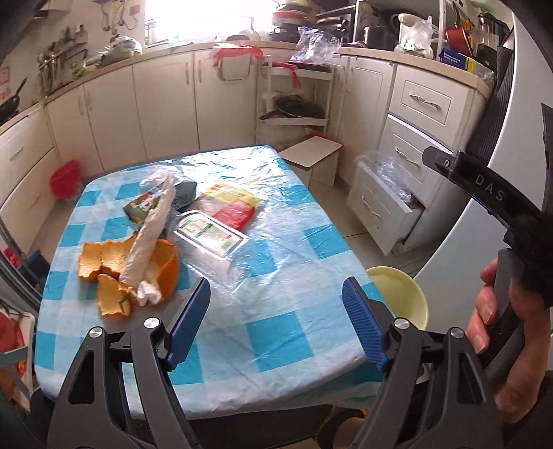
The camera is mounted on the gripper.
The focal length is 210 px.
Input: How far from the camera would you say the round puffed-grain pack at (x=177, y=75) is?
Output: The camera can't see the round puffed-grain pack from here.
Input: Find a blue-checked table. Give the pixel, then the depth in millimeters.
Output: (x=277, y=332), 198 millimeters
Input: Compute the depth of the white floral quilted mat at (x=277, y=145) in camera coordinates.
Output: There isn't a white floral quilted mat in this view.
